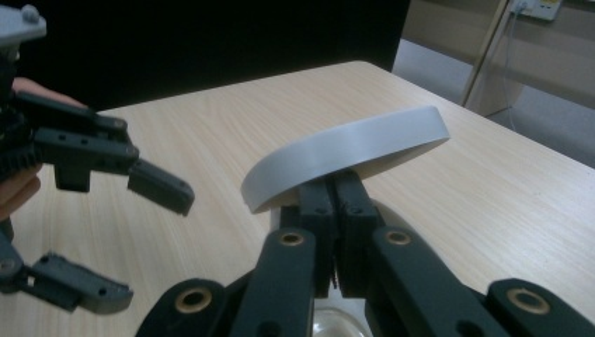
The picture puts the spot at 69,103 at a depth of 17.1 centimeters.
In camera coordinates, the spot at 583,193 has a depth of 33.2 centimeters.
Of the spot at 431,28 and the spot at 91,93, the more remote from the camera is the spot at 431,28.
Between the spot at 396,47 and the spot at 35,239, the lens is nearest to the spot at 35,239.
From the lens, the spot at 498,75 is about 149.3 centimeters away.
